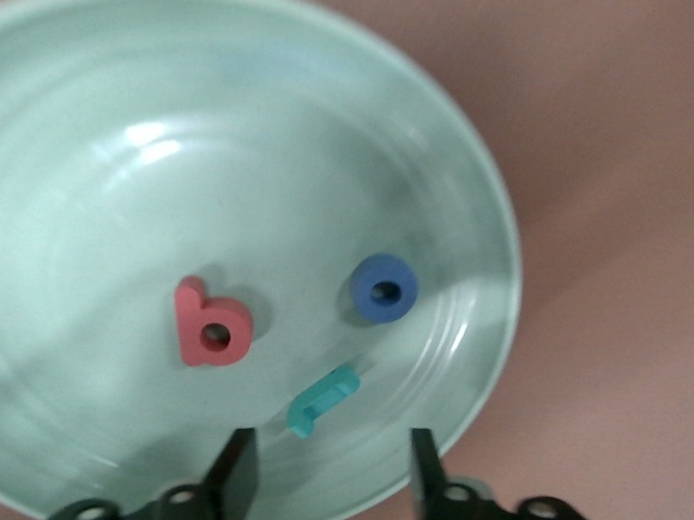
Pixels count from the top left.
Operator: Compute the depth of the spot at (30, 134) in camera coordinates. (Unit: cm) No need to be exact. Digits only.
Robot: 13
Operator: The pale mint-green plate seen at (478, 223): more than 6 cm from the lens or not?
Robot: Yes.
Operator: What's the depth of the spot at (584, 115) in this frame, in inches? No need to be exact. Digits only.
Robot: 6
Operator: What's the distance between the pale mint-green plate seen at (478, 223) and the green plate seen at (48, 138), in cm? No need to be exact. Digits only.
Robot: 13
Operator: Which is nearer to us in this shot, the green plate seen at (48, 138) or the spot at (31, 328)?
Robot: green plate seen at (48, 138)
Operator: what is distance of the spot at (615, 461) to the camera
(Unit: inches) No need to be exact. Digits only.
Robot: 9
